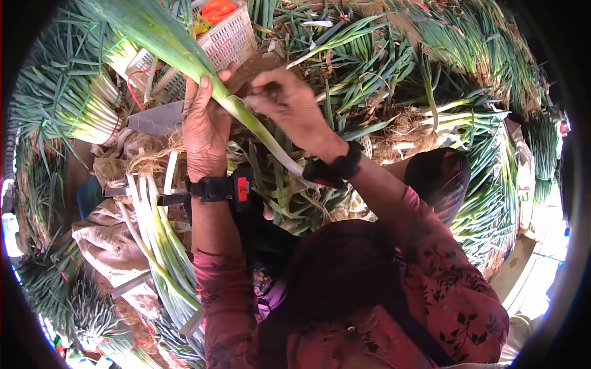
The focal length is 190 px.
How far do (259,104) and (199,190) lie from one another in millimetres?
149

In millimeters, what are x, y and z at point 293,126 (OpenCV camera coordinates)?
(8, -68, 233)

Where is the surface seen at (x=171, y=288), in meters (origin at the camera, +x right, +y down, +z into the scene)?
(-0.437, 0.410, 0.520)

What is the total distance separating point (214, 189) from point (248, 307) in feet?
0.667

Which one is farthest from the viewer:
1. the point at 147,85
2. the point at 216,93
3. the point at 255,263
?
the point at 147,85

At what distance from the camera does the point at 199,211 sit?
0.847 ft

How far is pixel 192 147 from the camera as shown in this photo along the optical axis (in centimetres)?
23.8

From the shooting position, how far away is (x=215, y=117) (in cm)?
26.5

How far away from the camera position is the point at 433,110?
23.63 inches

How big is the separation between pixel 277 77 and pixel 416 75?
104.5cm

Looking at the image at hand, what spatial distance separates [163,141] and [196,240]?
0.561m

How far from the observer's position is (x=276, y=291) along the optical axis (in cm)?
34.4

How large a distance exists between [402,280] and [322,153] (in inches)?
8.78

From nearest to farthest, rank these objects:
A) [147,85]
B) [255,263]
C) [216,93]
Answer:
[216,93], [255,263], [147,85]

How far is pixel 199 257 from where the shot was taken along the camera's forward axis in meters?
0.259

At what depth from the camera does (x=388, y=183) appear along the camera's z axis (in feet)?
0.842

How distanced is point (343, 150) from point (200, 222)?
232 millimetres

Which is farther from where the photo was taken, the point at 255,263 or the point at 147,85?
the point at 147,85

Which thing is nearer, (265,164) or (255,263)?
(255,263)

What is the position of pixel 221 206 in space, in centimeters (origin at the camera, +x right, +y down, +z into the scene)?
(-10.1, 4.1, 27.5)

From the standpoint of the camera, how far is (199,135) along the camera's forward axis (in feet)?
0.766

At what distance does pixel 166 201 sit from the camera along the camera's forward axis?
353 mm
